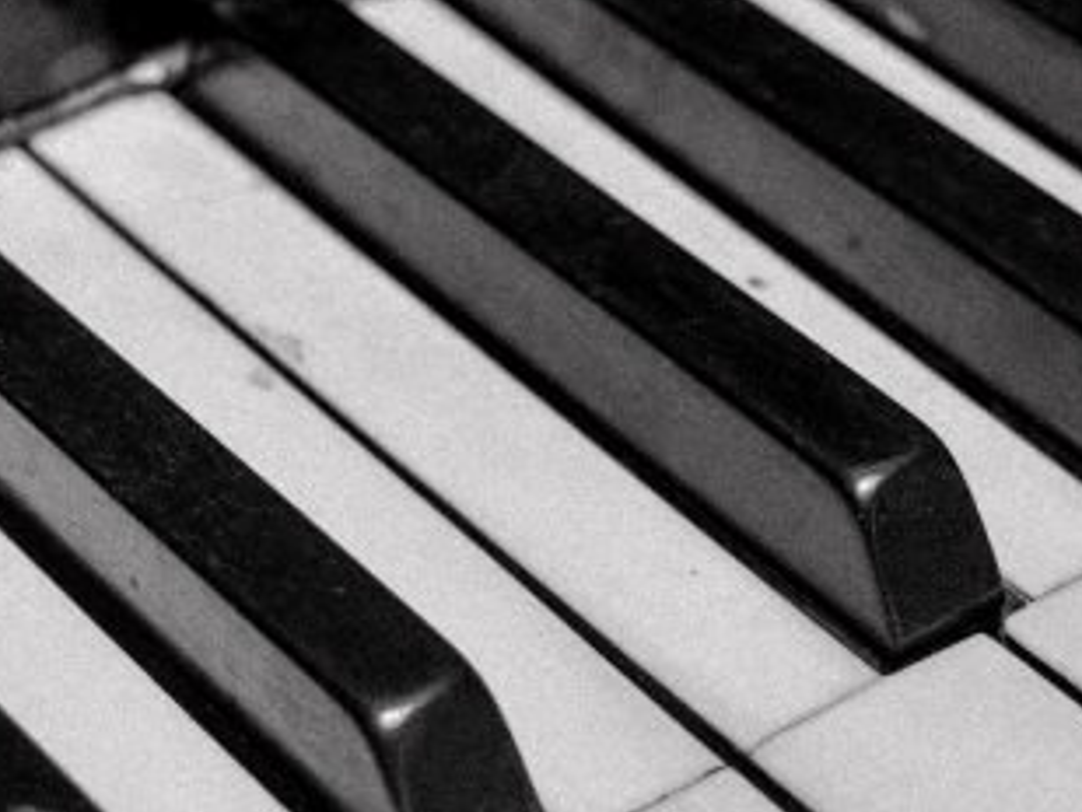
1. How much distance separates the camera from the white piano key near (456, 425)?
Maybe 48.3 cm.
